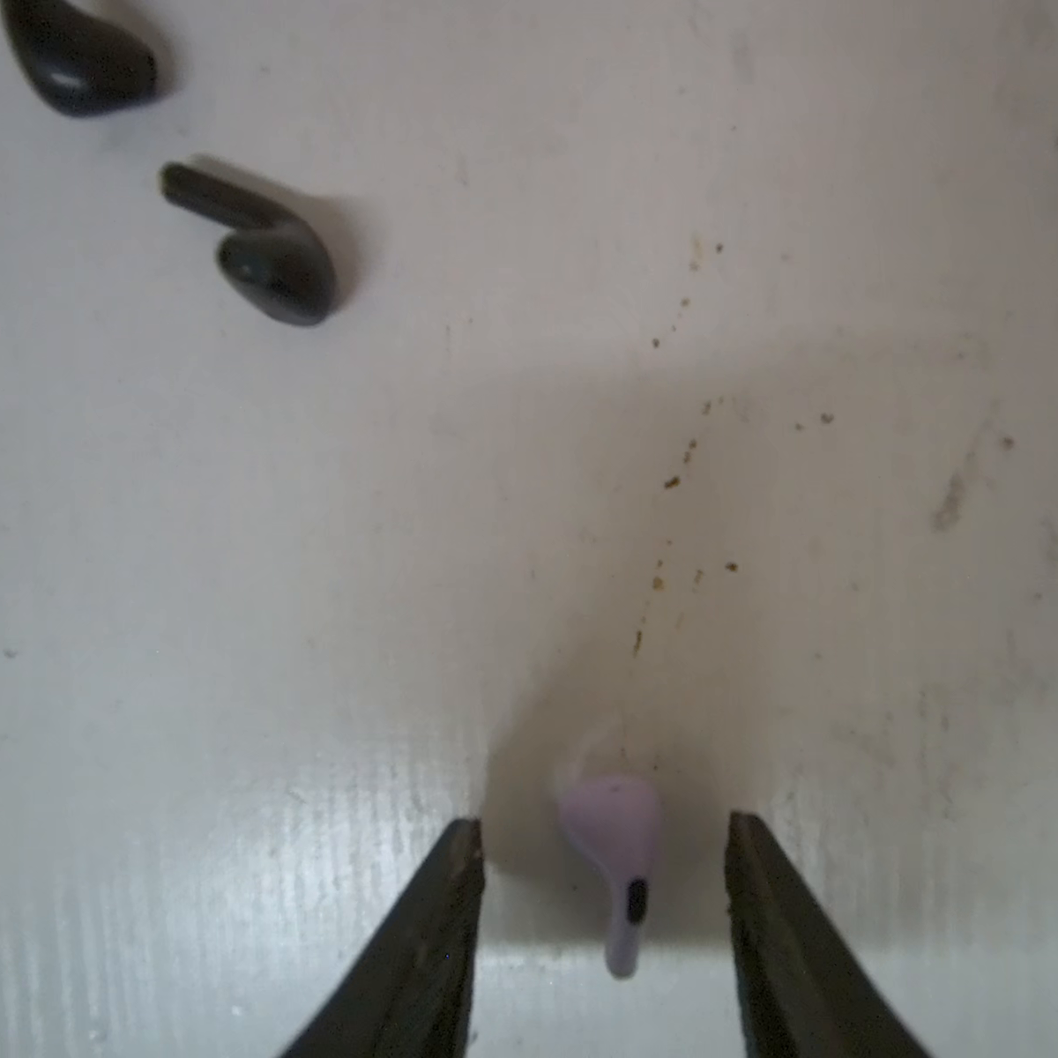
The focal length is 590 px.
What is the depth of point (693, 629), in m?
0.10
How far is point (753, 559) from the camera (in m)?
0.10
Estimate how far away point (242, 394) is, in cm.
9.4
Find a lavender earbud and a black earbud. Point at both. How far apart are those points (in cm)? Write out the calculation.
Lavender earbud: pixel (609, 809), depth: about 9.8 cm
Black earbud: pixel (274, 258), depth: about 8.1 cm
Gap across the image: about 9.1 cm
Depth gap = 9.8 - 8.1 = 1.7 cm
Straight-line distance = sqrt(gap across the image^2 + depth gap^2) = sqrt(9.1^2 + 1.7^2) = 9.3 cm
